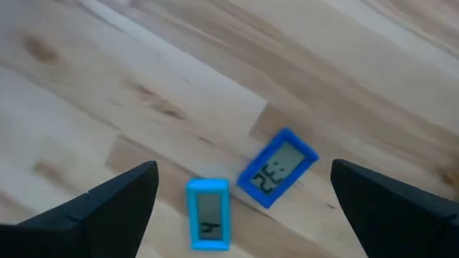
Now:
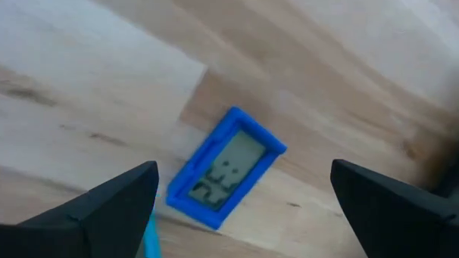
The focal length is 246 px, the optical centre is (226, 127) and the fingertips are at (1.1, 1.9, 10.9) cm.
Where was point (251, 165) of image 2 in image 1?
[293, 167]
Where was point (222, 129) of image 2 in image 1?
[274, 141]
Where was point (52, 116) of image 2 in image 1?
[182, 126]
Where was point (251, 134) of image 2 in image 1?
[294, 145]
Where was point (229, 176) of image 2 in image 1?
[277, 173]
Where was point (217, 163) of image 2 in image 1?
[270, 163]
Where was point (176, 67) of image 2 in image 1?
[248, 102]
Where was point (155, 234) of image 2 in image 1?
[228, 206]
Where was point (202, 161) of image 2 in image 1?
[260, 160]
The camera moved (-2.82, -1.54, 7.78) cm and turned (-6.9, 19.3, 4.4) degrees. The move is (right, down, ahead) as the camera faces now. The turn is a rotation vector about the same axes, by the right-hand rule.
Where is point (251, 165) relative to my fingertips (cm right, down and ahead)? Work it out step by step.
Match in image 1: (293, 167)
Lens distortion: small
With the camera's turn undone = (293, 167) rotated by (6.9, -19.3, -4.4) degrees = (210, 134)
Parallax in x = 210 - 251 = -41 px
Pixels from centre = 210 - 226 = -16 px
Depth = (focal length · move right - pixels from centre · move ahead) / parallax = (246 · (-2.82) - (-16) · 7.78) / (-41) = (-693.72 - (-124.48)) / (-41) = -569.24 / (-41) = 13.9 cm
Right of the camera = (x - centre x) · depth / focal length = (251 - 226) · 13.9 / 246 = 1.4 cm
Down from the camera = (y - centre y) · depth / focal length = (165 - 127) · 13.9 / 246 = 2.1 cm
From the fingertips = (right, down, depth) - fingertips = (1.4, 2.1, 13.9) - (1.1, 1.9, 10.9) = (0.3, 0.2, 3.0) cm
Would the fingertips close on that exact spot? no
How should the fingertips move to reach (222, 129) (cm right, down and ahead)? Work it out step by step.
Match in image 1: (274, 141)
Lens distortion: small
With the camera's turn undone = (274, 141) rotated by (6.9, -19.3, -4.4) degrees = (190, 111)
Parallax in x = 190 - 222 = -32 px
Pixels from centre = 190 - 226 = -36 px
Depth = (focal length · move right - pixels from centre · move ahead) / parallax = (246 · (-2.82) - (-36) · 7.78) / (-32) = (-693.72 - (-280.08)) / (-32) = -413.64 / (-32) = 12.9 cm
Right of the camera = (x - centre x) · depth / focal length = (222 - 226) · 12.9 / 246 = -0.2 cm
Down from the camera = (y - centre y) · depth / focal length = (129 - 127) · 12.9 / 246 = 0.1 cm
From the fingertips = (right, down, depth) - fingertips = (-0.2, 0.1, 12.9) - (1.1, 1.9, 10.9) = (-1.3, -1.8, 2.0) cm
Would the fingertips close on that exact spot? no
